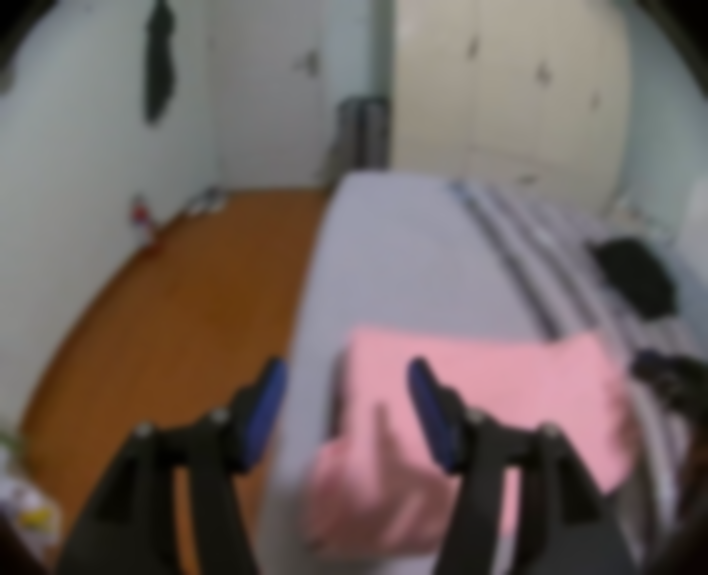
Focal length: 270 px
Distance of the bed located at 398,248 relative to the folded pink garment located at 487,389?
roughly 26.6 cm
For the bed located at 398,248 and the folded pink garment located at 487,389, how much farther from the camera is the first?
roughly 22.9 cm
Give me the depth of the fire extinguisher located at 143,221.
roughly 108.5 cm
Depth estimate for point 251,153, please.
roughly 168.4 cm
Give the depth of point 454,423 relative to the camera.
roughly 7.1 cm
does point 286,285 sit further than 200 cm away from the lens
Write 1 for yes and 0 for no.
0
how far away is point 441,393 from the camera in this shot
roughly 8.7 cm
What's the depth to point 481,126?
roughly 102.4 cm
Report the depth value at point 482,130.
roughly 103.4 cm
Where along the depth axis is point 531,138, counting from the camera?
roughly 100.2 cm
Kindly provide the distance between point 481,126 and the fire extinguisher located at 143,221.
roughly 175.3 cm
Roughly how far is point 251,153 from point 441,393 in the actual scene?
roughly 201.9 cm
